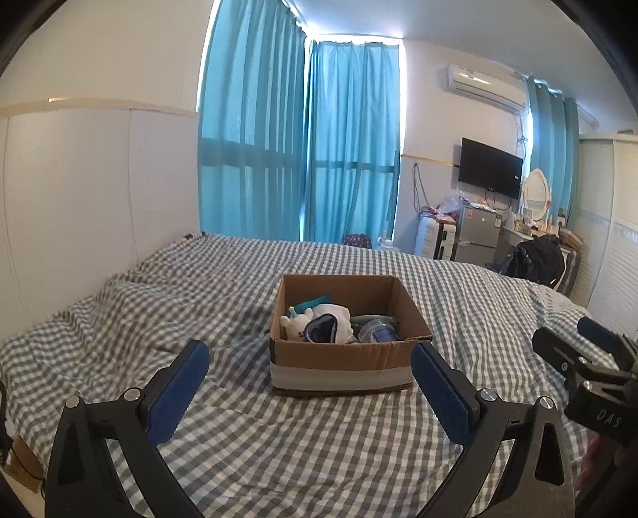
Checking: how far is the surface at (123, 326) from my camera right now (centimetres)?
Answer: 36.1 centimetres.
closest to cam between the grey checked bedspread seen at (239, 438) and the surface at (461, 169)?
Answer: The grey checked bedspread seen at (239, 438).
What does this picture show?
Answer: A bedroom with an open box of assorted items on a checked bedspread, robot gripper jaws in the foreground, and curtained windows and a television behind.
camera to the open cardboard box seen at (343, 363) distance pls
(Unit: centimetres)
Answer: 28.8 centimetres.
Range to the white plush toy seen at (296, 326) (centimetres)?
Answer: 36.1 centimetres.
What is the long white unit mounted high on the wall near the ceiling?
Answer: It is an air conditioner.
